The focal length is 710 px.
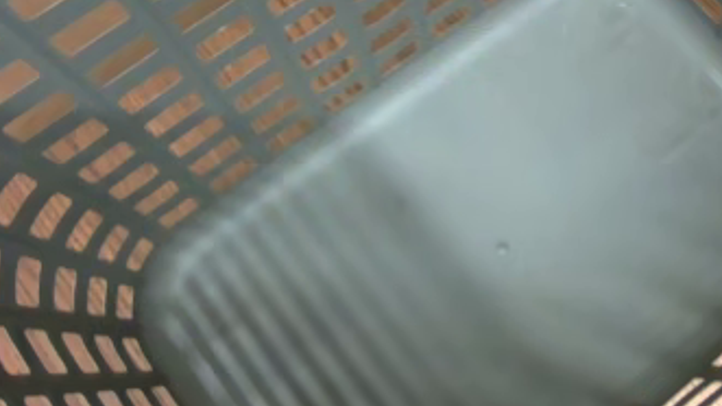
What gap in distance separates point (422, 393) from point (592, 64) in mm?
213

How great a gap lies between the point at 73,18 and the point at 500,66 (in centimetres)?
23.5

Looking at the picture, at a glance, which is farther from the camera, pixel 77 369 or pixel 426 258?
pixel 426 258

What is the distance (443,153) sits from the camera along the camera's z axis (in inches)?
15.89

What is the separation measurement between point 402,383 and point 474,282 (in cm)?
6.5

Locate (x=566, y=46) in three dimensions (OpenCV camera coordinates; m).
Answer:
(0.122, -0.094, 0.410)

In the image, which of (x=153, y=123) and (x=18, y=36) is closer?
(x=18, y=36)

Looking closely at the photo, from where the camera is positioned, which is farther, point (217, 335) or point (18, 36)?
point (217, 335)

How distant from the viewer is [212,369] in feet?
1.290

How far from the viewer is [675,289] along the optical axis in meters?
0.363

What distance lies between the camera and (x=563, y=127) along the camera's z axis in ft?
1.303

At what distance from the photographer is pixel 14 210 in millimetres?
310

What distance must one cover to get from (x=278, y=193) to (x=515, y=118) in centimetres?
14.1

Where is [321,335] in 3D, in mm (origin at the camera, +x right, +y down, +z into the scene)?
(-19, 70, 388)

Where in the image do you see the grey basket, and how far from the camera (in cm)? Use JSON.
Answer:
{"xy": [494, 230], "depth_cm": 38.8}

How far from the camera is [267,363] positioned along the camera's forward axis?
1.276 feet

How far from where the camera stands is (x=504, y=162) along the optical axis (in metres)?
0.397

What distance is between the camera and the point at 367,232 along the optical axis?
15.69 inches
